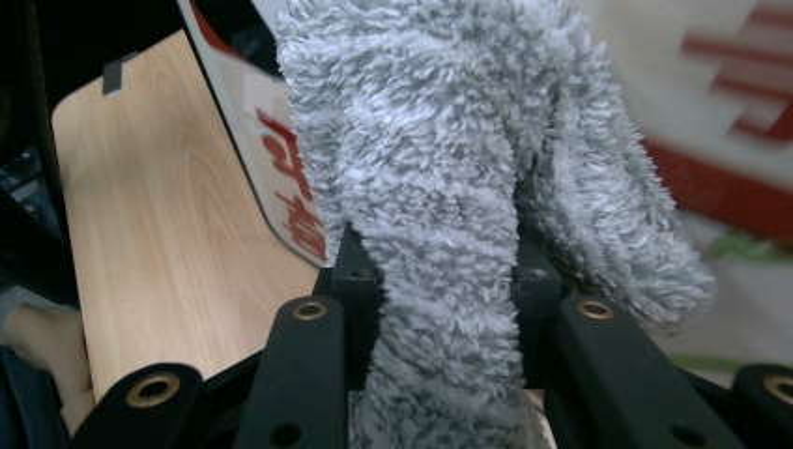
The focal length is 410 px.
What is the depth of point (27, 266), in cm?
40.1
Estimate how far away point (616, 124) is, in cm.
7.6
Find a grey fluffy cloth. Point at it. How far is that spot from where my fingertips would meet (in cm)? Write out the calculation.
Where the fingertips would meet: pixel (427, 247), depth ≈ 11.2 cm
Grey fluffy cloth: pixel (470, 137), depth ≈ 7.4 cm
Ahead = object depth − fingertip depth = 7.4 − 11.2 = -3.8 cm
Right of the fingertips ≈ 0.5 cm
Down from the fingertips ≈ -2.2 cm
Straight-line distance = √(ahead² + right² + down²) = √((-3.8)² + 0.5² + (-2.2)²) = 4.4 cm
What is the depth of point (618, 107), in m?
0.075
